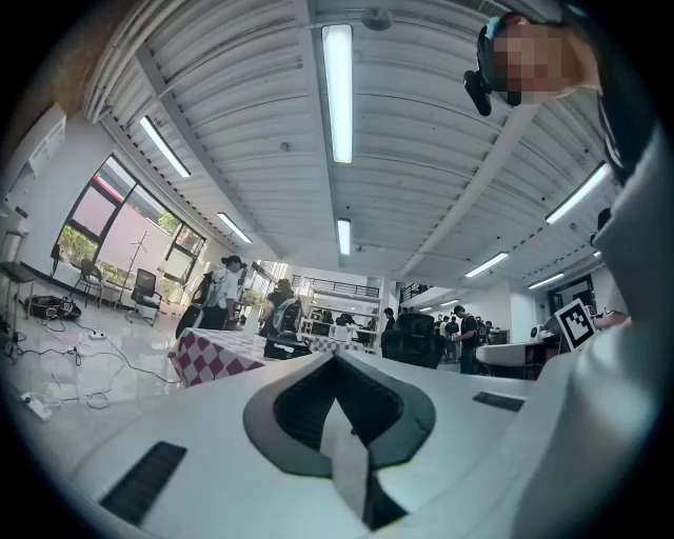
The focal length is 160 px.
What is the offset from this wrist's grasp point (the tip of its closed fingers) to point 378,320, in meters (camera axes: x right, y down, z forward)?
(0.994, 1.282, 3.700)

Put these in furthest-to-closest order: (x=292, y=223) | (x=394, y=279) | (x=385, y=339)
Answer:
(x=394, y=279), (x=292, y=223), (x=385, y=339)

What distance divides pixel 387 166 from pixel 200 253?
5.137 metres

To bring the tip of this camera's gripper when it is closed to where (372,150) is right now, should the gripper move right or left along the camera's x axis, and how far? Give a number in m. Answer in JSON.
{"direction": "right", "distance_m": 0.396}

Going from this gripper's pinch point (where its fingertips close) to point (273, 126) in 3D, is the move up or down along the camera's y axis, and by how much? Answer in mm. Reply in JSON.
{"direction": "up", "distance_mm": 1751}

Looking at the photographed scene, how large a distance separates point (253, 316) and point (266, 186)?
2.326 m

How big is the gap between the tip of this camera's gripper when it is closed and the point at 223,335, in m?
1.071

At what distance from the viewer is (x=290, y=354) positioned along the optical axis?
0.708 meters

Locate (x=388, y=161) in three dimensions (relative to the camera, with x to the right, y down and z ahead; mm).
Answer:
(622, -1336, 1739)

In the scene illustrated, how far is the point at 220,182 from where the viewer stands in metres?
2.230

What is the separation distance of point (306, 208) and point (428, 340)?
2792 mm

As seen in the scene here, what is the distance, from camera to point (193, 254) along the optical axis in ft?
11.871

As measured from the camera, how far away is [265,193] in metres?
2.607

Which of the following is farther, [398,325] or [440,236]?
[440,236]

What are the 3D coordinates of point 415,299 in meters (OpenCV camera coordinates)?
(2.481, 1.039, 4.793)

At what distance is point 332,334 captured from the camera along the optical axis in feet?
9.485

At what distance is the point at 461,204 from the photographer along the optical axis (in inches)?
74.23

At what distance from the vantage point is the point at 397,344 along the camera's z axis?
113.1cm

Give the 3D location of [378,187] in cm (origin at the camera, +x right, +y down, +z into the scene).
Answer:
(59.0, -117.8, 216.9)

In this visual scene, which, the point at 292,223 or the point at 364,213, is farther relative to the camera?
the point at 292,223

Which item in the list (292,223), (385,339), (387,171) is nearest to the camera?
(385,339)

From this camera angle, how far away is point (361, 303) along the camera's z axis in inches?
170.69

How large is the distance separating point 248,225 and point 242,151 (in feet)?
6.208

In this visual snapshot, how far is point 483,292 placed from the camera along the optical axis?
4.071m

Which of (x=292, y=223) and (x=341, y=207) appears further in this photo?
(x=292, y=223)

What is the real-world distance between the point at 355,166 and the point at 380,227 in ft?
4.642

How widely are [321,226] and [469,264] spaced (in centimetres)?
389.4
